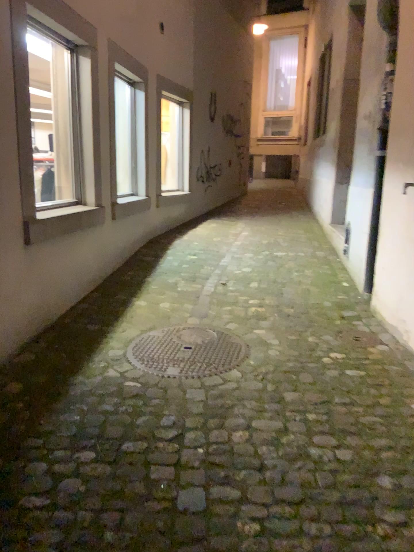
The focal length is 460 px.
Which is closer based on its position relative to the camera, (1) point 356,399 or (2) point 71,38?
(1) point 356,399

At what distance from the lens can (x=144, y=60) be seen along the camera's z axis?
4.55 meters

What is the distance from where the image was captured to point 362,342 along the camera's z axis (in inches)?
108

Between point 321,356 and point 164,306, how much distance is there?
4.05 feet

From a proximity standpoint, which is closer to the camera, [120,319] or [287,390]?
[287,390]

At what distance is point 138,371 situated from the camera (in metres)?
2.41

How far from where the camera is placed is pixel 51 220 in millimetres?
2895

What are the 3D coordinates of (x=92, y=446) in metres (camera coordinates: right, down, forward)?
(-0.45, 0.70, 1.82)

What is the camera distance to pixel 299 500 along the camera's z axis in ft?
5.08

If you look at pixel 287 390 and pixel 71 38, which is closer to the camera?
pixel 287 390

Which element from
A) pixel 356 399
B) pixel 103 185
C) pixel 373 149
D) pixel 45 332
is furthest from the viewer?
pixel 103 185

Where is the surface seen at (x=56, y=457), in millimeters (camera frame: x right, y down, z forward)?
(-577, 719, 1763)

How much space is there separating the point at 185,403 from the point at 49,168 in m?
2.01

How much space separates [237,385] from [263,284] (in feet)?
5.27

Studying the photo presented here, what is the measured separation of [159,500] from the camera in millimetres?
1557

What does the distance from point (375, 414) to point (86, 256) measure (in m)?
2.30

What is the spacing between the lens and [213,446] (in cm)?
181

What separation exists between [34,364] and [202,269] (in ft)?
6.60

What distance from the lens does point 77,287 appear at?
334cm

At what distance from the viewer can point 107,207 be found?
12.4 feet

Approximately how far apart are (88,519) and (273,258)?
3.33m

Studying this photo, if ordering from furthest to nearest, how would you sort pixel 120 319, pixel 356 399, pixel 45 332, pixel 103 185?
pixel 103 185, pixel 120 319, pixel 45 332, pixel 356 399

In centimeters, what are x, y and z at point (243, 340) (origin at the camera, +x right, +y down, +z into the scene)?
(23, 43, 279)
